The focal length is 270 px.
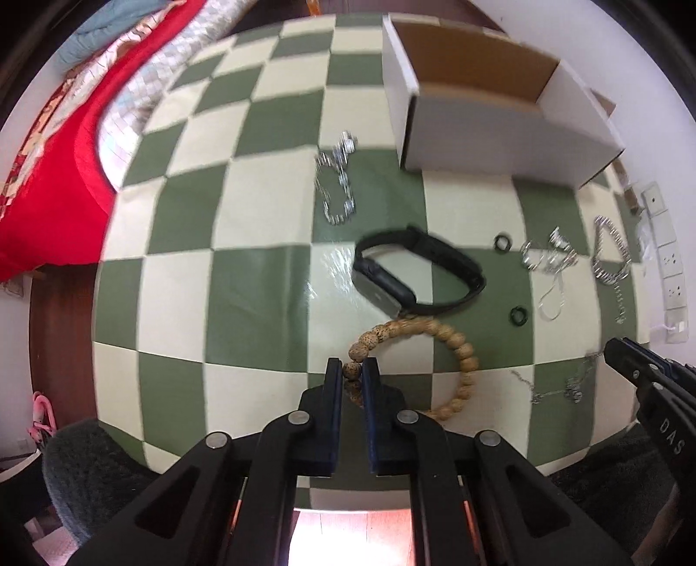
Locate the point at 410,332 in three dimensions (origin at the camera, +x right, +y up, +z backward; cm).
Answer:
(3.6, -2.2, -15.3)

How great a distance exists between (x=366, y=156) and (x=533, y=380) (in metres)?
0.202

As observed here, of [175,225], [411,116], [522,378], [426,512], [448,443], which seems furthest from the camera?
[175,225]

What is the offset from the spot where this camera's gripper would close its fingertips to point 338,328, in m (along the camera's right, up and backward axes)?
(-0.007, 0.015, -0.031)

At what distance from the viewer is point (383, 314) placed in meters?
0.162

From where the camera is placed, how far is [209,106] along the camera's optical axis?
20.5cm

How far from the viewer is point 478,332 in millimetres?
156

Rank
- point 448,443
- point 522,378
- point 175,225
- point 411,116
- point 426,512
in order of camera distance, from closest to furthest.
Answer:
point 426,512 → point 448,443 → point 411,116 → point 522,378 → point 175,225

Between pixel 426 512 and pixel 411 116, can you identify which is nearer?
pixel 426 512

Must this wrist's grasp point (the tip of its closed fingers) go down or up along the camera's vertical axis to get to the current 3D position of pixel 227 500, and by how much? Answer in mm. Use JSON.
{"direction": "down", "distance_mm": 17}

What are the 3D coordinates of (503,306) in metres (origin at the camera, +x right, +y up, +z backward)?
(0.102, -0.007, -0.157)

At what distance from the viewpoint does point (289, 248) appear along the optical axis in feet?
0.562

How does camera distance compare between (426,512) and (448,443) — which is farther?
(448,443)

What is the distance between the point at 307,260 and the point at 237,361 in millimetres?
81

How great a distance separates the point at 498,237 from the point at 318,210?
0.128 metres

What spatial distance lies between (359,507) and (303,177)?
0.238 meters

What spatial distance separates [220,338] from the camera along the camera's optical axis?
0.541ft

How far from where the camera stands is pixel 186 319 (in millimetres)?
169

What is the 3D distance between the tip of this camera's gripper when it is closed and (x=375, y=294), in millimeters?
50

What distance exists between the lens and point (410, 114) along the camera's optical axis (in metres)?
0.122

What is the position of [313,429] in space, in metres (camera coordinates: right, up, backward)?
(-0.011, -0.040, -0.072)

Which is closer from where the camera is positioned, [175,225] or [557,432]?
[557,432]

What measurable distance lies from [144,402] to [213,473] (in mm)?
184

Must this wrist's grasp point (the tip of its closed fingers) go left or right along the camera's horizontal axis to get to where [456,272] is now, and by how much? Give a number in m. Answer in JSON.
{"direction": "right", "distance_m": 0.068}

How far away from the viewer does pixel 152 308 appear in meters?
0.172

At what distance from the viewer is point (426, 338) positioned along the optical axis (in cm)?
15.8

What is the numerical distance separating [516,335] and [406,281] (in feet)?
0.280
